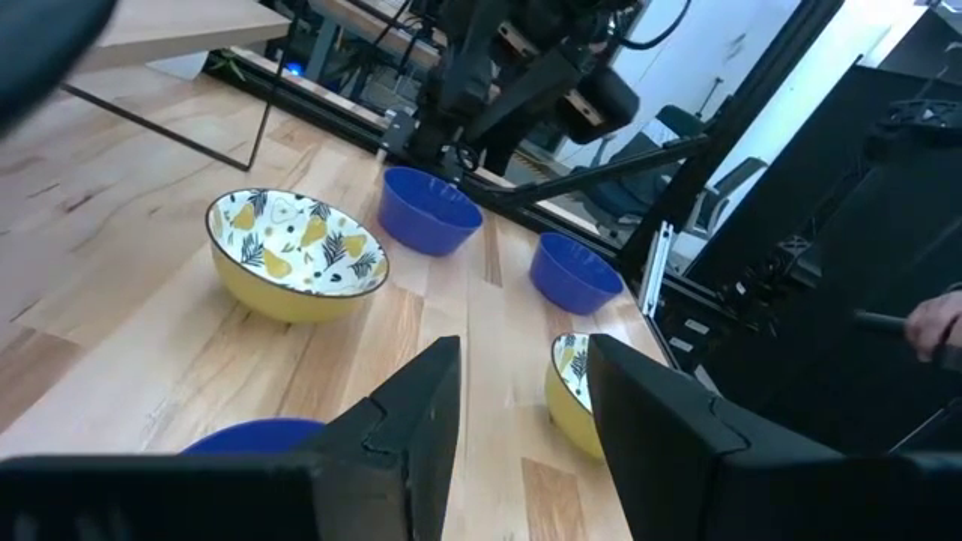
the patterned bowl @ (298, 257) forward separation from the fingertips along the tool axis: 10 inches
the patterned bowl @ (298, 257) offset left or right of the jaws: left 6 inches
remaining end effector advance to the blue bowl @ (415, 212): 15 inches
the blue bowl @ (415, 212) L-R distance from jaws: left 3 inches
